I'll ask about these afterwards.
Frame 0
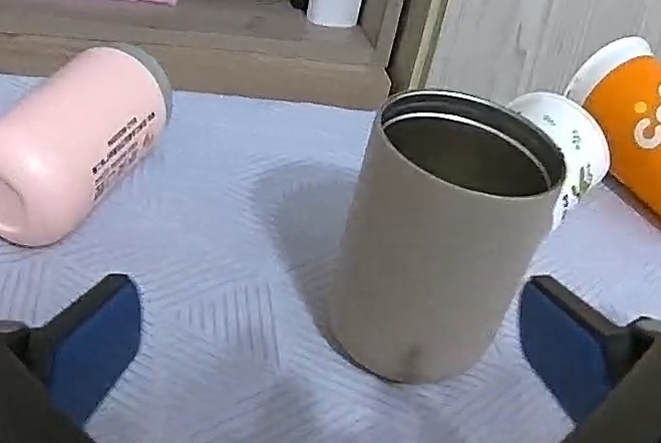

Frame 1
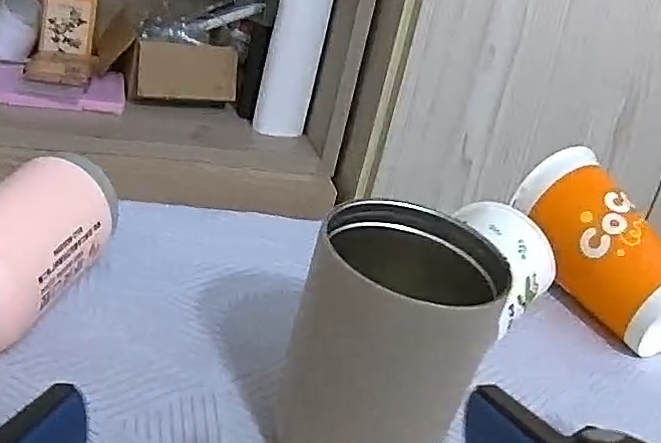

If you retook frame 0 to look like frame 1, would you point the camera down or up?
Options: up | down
up
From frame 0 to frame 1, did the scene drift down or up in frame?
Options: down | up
down
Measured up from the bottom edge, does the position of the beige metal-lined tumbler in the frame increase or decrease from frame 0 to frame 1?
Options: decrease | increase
decrease
